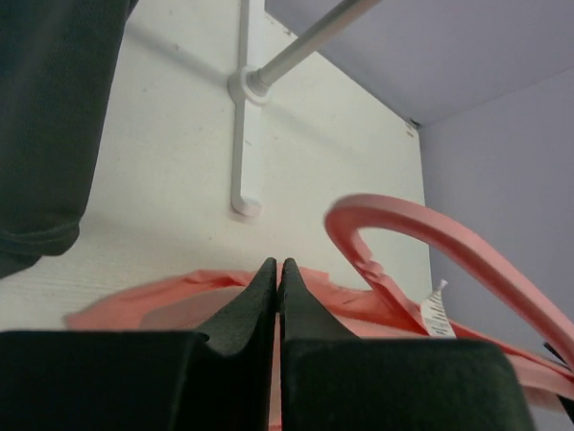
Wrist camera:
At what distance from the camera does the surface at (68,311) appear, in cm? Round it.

About 32 centimeters.

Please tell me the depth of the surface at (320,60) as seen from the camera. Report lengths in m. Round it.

About 0.69 meters.

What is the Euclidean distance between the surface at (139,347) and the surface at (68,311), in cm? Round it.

About 34 centimeters.

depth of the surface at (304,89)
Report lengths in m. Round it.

About 0.63 meters.

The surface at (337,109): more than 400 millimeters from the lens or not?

Yes.

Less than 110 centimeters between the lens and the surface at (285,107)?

Yes.

